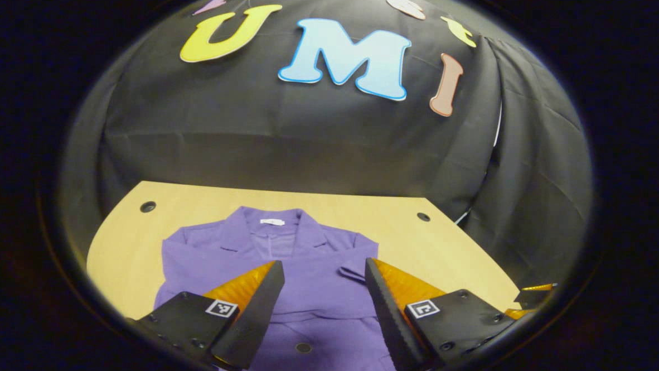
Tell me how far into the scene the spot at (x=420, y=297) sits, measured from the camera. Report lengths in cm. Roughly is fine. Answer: 7 cm
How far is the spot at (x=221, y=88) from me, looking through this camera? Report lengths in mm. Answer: 361 mm
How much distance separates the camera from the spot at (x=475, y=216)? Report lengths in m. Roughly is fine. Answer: 0.65 m
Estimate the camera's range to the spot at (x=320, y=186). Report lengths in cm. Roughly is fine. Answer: 55 cm
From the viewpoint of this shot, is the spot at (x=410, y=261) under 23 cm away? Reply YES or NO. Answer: NO
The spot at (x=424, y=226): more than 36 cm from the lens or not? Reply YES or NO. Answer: YES
